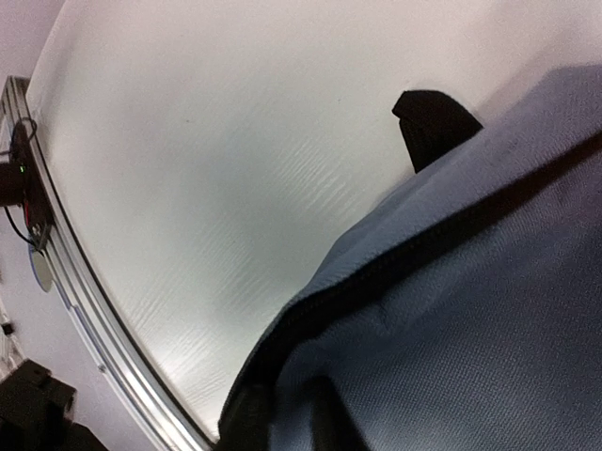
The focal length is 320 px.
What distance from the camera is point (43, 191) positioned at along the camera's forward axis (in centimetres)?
32.9

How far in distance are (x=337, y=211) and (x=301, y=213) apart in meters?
0.023

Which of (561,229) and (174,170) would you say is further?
(174,170)

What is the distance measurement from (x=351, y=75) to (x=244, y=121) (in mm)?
76

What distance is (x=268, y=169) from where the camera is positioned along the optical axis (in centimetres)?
20.3

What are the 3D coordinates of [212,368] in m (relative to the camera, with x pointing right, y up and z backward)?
(-0.071, -0.122, -0.255)

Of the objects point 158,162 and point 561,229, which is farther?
point 158,162

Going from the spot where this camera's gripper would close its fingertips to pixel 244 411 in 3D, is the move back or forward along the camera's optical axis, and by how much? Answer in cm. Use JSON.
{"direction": "back", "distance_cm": 2.1}

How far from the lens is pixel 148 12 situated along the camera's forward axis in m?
0.232

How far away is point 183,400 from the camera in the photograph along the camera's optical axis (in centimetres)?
28.2

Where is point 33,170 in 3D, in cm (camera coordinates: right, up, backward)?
(-35.3, 7.6, -33.6)

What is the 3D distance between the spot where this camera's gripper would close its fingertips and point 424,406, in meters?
0.045

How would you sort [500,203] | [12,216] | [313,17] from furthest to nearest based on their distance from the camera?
[12,216] → [313,17] → [500,203]

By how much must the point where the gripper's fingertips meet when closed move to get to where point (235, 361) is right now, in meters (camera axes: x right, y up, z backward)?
(-0.049, -0.056, -0.147)

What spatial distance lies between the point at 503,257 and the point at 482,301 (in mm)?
20

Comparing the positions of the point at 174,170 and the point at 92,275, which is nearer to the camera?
the point at 174,170

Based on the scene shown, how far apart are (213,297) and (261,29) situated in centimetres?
19.7

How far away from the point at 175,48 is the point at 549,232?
27.5 cm

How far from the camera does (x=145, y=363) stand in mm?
293

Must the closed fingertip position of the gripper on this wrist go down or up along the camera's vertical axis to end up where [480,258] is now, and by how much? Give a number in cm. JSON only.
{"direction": "up", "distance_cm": 3.9}

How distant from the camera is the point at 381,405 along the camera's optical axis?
101 millimetres

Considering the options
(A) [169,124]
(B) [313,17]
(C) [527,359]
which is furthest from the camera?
(A) [169,124]

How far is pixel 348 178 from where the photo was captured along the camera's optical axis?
0.597 ft

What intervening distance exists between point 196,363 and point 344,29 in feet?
0.927

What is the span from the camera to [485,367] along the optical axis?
91mm

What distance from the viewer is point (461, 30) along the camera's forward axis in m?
0.139

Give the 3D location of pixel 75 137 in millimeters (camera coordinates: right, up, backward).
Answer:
(-248, 101, -301)
